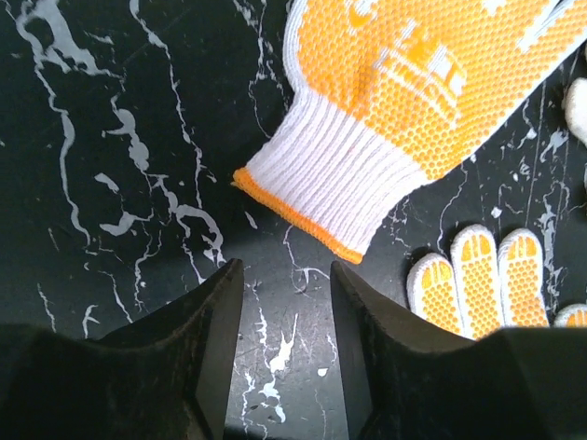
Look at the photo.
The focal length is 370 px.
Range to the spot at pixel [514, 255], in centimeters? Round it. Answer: 21
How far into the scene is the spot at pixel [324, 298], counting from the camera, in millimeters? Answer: 199
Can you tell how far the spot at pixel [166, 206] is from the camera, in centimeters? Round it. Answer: 17
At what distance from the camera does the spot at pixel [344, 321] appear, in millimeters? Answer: 115
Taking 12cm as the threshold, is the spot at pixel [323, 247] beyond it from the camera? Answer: yes
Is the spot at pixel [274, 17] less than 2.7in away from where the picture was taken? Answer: no
